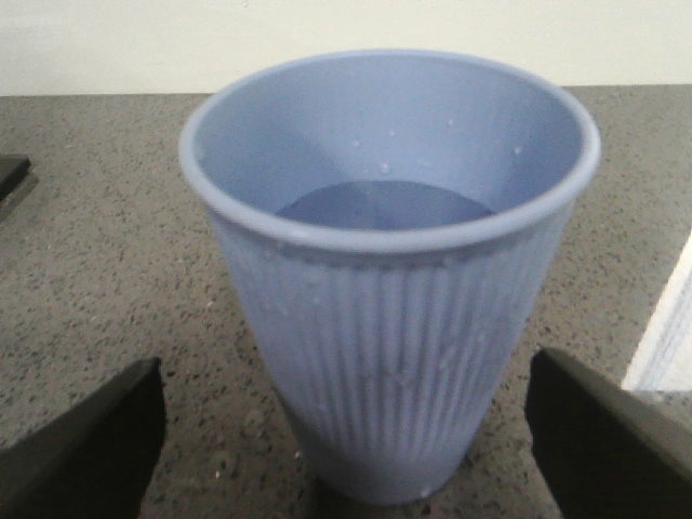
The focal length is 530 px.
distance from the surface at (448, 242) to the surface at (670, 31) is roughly 14.3 inches
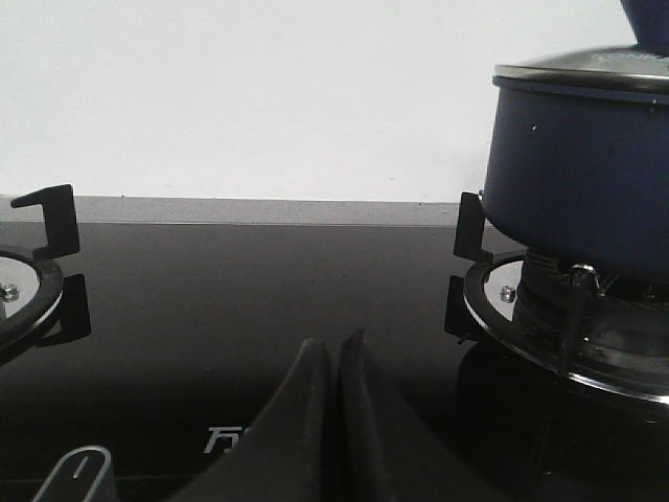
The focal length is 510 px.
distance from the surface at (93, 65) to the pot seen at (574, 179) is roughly 17.5 inches
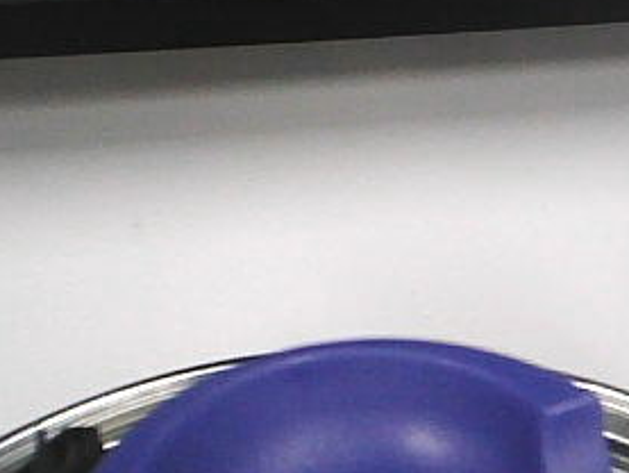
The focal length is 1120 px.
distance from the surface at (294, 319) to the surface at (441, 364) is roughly 12.5 inches
